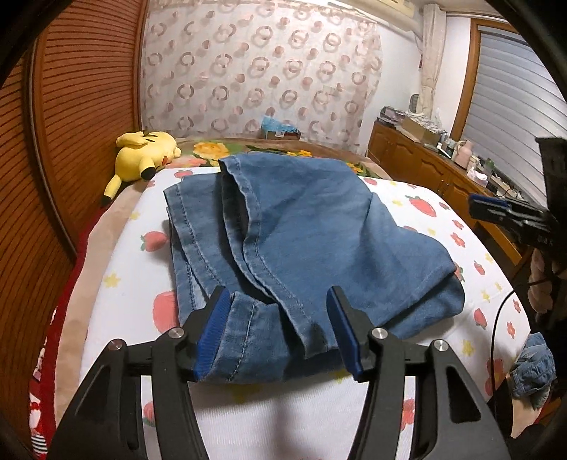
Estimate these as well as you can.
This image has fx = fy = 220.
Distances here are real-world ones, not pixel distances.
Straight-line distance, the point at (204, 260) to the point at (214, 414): 125 millimetres.
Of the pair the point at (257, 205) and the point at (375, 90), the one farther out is the point at (375, 90).
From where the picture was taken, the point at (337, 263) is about 189 millimetres away.
